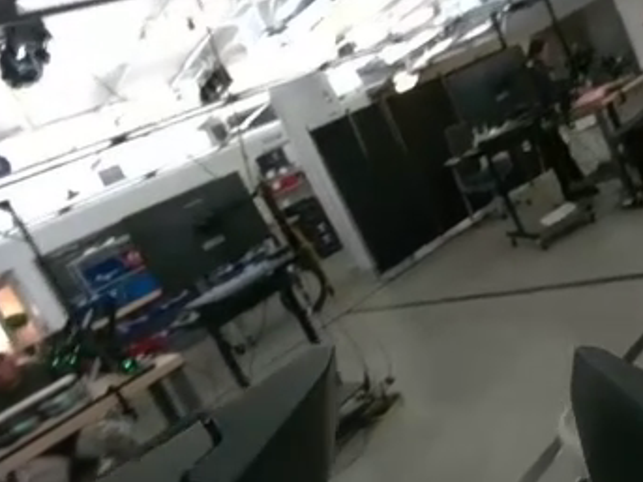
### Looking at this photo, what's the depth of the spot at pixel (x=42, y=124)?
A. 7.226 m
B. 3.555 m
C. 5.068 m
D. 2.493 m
C. 5.068 m

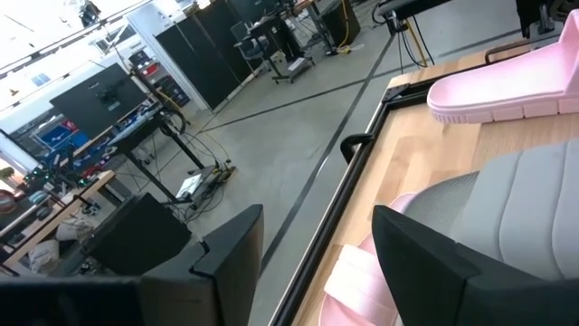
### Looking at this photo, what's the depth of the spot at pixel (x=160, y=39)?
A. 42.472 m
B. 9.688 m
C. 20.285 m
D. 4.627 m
D. 4.627 m

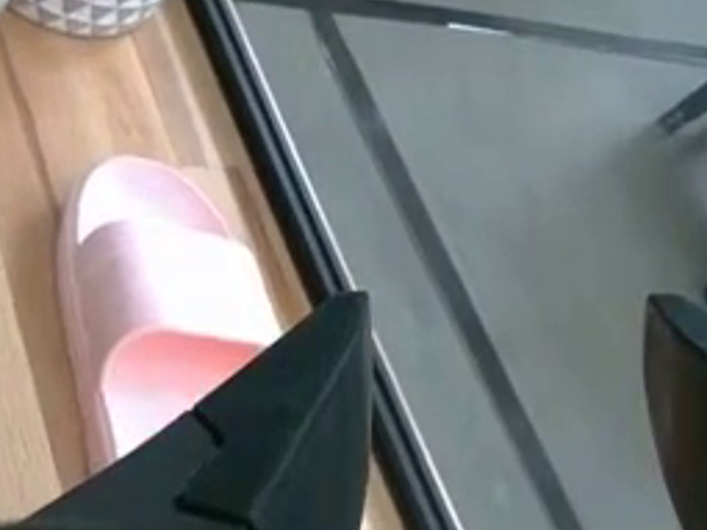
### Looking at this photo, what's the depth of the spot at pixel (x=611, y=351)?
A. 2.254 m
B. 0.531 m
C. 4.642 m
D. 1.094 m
A. 2.254 m

